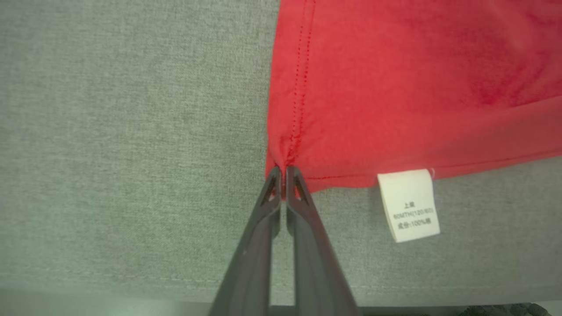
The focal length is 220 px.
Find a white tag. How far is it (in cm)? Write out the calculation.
Location: (406, 187)
Endpoints: (403, 171), (415, 239)
Span in the image = √((415 − 403)² + (239 − 171)²) = 69 px
Real span ≈ 3.2 cm
Distance = focal length × real span / span in the image = 220 × 3.2 / 69 = 10.2 cm
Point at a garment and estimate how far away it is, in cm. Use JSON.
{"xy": [416, 82], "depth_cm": 11.3}
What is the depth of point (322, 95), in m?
0.111
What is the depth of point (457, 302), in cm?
11.8
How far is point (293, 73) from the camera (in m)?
0.112
